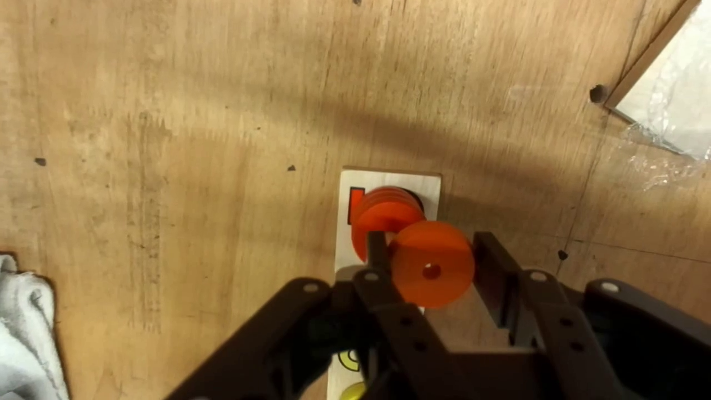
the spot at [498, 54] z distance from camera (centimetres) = 21
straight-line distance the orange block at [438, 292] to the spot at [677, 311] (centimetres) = 7
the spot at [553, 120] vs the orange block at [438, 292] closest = orange block at [438, 292]
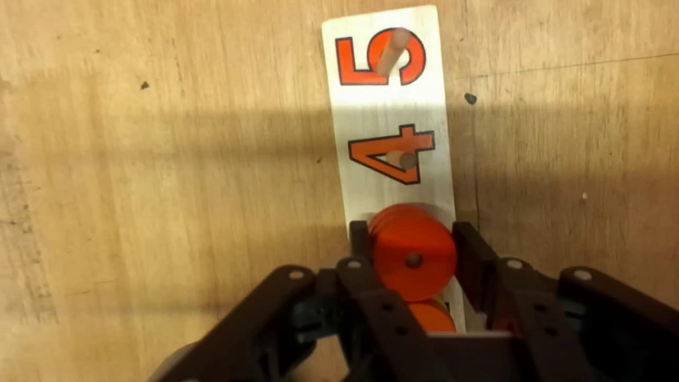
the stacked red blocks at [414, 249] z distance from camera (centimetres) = 16
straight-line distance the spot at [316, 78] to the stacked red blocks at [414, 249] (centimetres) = 10
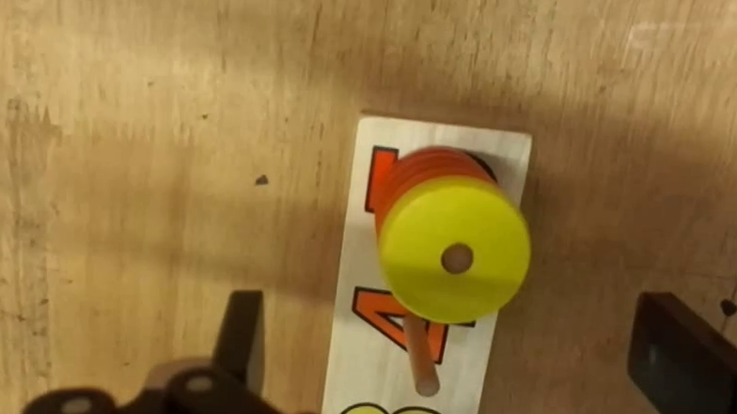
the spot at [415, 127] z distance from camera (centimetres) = 22
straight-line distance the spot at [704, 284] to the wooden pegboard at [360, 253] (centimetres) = 12
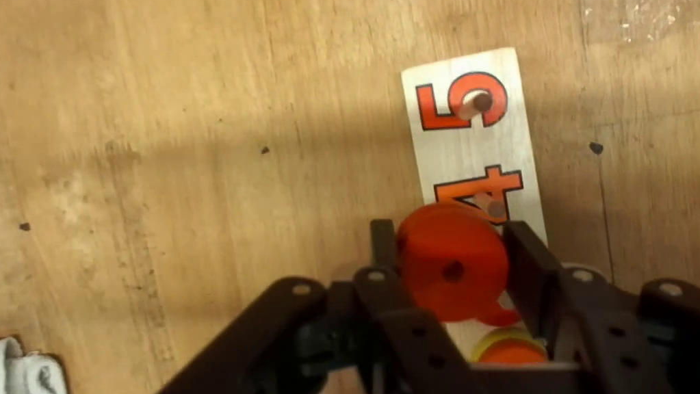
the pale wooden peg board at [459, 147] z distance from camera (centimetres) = 25
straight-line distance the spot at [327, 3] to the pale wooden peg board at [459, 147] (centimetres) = 10
